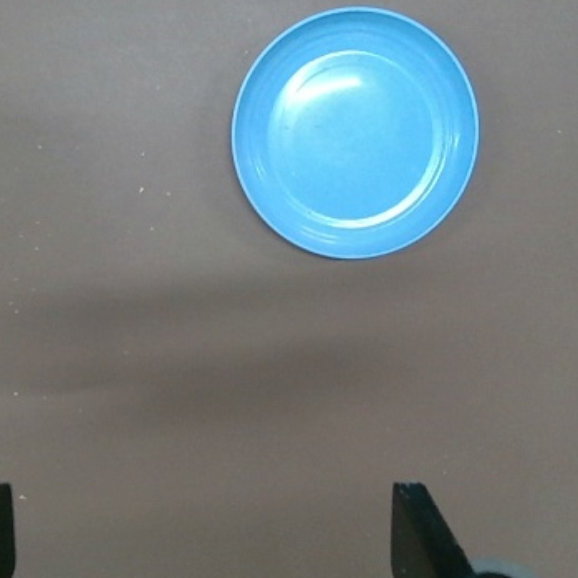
Operator: At which pixel can you see the blue plate, and how far away, in mm?
Robot: [355, 130], 526 millimetres
